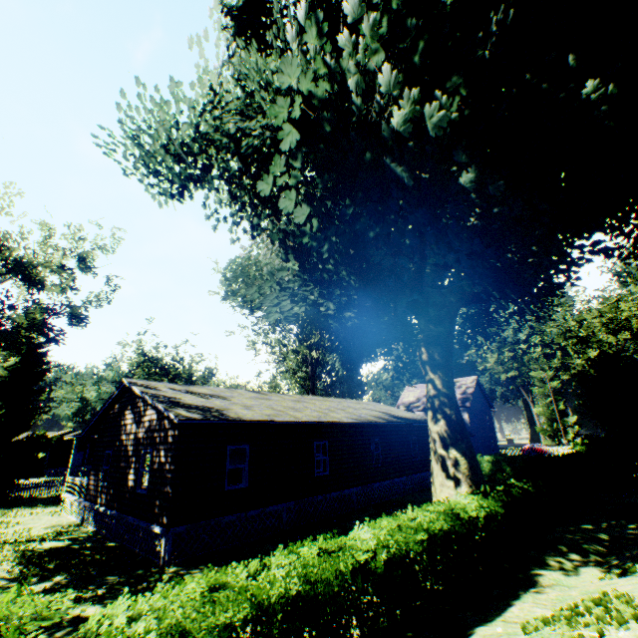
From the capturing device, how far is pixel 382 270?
34.2 ft

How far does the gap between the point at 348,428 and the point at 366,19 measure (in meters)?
17.5

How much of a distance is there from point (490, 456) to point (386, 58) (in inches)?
1125

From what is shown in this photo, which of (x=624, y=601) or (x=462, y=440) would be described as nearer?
(x=624, y=601)

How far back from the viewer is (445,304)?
15.8 metres

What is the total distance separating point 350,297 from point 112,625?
8212 mm

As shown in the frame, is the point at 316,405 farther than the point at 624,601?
Yes

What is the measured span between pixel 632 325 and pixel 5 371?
65226 mm

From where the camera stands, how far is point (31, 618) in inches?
134

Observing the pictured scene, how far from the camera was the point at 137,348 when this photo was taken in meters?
54.1

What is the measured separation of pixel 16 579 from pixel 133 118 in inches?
595

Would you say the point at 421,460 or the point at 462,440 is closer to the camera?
the point at 462,440

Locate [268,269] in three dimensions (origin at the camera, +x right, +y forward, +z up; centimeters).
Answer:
(-258, 1633, 253)

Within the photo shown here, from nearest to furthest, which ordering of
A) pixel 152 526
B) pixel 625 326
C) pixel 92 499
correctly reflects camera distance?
pixel 152 526
pixel 92 499
pixel 625 326

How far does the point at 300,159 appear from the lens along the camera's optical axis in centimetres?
740

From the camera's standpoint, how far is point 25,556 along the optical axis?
11797mm

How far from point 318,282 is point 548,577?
991 cm

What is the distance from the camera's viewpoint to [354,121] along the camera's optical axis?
25.0 feet

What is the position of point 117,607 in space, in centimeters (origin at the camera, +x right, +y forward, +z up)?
(-259, 409, -370)

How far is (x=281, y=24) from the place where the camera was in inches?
295

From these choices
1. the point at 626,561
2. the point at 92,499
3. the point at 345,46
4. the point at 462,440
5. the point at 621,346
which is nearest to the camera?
the point at 345,46

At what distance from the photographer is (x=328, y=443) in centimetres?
1702

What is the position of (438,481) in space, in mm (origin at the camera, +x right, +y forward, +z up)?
(4971, 13312, -6802)
